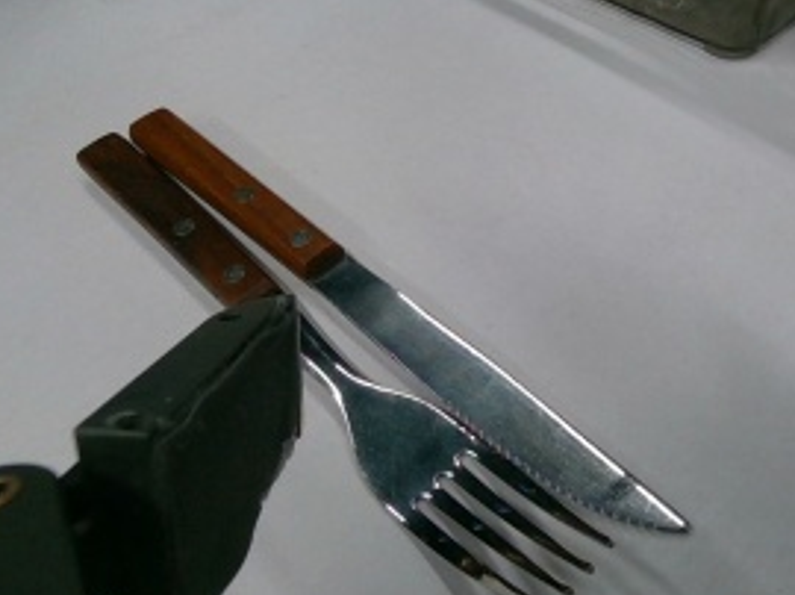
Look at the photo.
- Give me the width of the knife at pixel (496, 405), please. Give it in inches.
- Approximately 0.6in.
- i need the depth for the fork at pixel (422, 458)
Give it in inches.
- About 5.5in from the camera.
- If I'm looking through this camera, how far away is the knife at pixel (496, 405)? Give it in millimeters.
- That's 145mm.
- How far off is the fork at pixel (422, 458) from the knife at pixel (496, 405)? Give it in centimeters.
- Roughly 2.0cm in a straight line.
